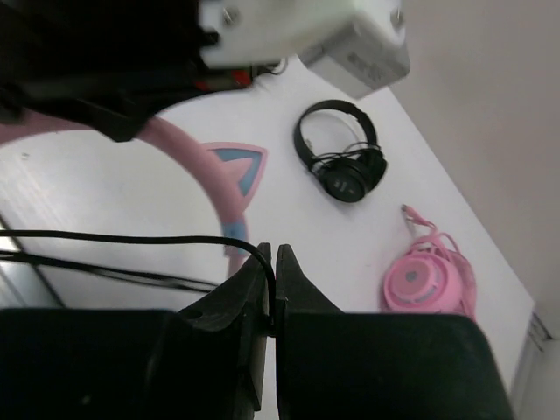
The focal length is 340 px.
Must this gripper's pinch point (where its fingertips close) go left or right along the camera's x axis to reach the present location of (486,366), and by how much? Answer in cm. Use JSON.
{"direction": "right", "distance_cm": 2.4}

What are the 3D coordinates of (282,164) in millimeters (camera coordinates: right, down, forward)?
(-8, -64, 506)

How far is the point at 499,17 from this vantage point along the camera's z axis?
55.2cm

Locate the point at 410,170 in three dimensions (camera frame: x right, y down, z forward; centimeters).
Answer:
(24.1, -7.3, 67.1)

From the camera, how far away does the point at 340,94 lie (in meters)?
0.638

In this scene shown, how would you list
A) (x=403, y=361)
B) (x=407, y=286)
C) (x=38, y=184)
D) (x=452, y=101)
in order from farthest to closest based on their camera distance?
(x=452, y=101), (x=407, y=286), (x=38, y=184), (x=403, y=361)

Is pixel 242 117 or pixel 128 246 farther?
pixel 242 117

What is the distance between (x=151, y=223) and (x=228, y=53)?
303mm

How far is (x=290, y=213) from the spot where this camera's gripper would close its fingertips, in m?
0.335

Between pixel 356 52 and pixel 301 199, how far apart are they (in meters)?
0.392

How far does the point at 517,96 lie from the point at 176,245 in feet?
1.990

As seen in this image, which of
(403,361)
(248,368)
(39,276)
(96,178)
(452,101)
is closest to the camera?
(403,361)

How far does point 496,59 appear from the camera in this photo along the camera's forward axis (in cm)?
58.2

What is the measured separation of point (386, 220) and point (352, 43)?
0.502 meters

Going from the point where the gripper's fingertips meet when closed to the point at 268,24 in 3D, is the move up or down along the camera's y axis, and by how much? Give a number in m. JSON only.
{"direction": "up", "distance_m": 0.076}

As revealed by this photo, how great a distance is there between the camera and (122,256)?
35.2 cm

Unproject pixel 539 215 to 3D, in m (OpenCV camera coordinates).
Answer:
(0.485, 0.016, 0.655)

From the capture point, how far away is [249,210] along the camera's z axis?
0.450 metres

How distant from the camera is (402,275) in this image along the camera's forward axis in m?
0.485

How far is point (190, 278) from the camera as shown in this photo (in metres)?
0.380

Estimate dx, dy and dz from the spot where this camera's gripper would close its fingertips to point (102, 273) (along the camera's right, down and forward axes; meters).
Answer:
(-0.177, 0.046, 0.188)

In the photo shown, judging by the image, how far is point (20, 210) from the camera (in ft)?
1.047

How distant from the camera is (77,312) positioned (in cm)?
3.4

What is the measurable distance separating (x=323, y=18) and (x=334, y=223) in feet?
1.412

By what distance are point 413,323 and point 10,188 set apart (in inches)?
15.71

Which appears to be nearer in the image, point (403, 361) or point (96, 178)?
point (403, 361)

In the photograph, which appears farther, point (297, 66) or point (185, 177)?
point (297, 66)
